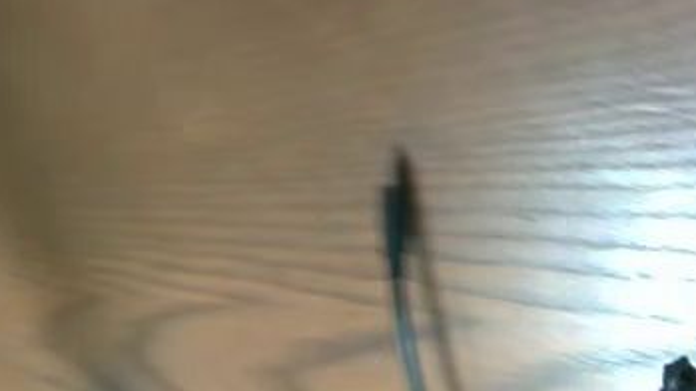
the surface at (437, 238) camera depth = 20.4 cm
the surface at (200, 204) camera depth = 26.4 cm
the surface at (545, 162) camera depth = 17.5 cm
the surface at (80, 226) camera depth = 32.6 cm
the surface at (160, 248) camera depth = 29.3 cm
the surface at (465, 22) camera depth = 17.3 cm
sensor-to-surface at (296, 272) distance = 24.5 cm
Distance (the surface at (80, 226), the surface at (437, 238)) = 20.6 cm
